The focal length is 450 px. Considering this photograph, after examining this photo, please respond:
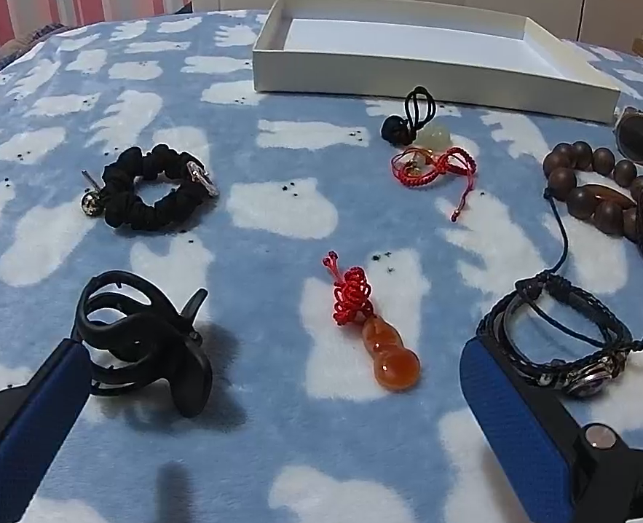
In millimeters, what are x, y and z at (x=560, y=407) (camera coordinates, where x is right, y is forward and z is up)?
(51, 82, -32)

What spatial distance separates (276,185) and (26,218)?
14.6 centimetres

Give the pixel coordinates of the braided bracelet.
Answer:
(558, 336)

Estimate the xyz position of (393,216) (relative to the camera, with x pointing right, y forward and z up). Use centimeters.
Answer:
(3.7, 23.0, 2.3)

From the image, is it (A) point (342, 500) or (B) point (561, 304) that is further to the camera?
(B) point (561, 304)

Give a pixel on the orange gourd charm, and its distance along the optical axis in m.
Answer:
[383,343], 0.168 m

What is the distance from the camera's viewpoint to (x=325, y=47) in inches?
16.51

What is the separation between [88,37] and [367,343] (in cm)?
53.6

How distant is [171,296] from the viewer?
18.4cm

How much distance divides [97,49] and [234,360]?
44.1 centimetres

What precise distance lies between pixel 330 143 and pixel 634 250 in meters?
0.203

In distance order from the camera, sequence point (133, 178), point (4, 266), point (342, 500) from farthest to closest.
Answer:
point (133, 178) → point (4, 266) → point (342, 500)

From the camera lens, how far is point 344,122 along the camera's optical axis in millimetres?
303

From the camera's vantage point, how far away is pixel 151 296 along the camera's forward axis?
0.137 metres

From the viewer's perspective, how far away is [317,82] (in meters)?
0.329

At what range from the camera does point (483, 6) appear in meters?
1.098

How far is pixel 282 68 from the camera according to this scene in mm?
321

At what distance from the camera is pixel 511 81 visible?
31.9cm

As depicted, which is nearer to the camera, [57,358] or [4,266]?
[57,358]
